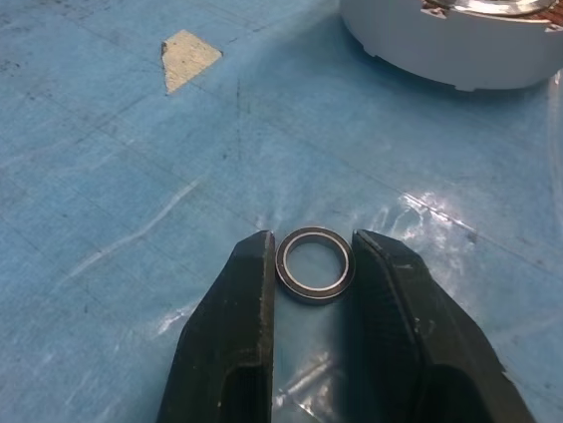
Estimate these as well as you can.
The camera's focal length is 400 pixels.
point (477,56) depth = 13 centimetres
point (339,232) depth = 11 centimetres
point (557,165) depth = 13 centimetres
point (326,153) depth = 13 centimetres
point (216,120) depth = 13 centimetres
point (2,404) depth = 8 centimetres
